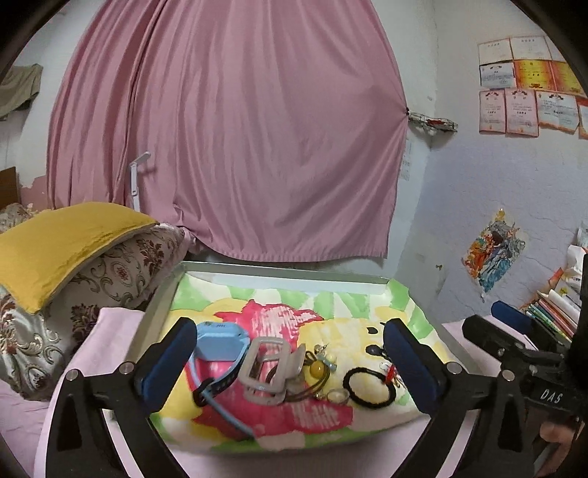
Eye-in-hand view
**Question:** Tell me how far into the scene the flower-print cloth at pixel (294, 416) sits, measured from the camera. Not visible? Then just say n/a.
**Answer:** About 14.8 cm.

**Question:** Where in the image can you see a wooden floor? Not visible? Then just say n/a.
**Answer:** n/a

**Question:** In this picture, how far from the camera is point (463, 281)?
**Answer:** About 90.0 cm.

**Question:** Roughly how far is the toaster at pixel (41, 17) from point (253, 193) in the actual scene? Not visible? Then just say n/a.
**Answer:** n/a

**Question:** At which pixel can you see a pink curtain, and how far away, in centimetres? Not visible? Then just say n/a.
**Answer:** (228, 129), 102.1 cm

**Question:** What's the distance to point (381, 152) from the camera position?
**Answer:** About 113.8 cm.

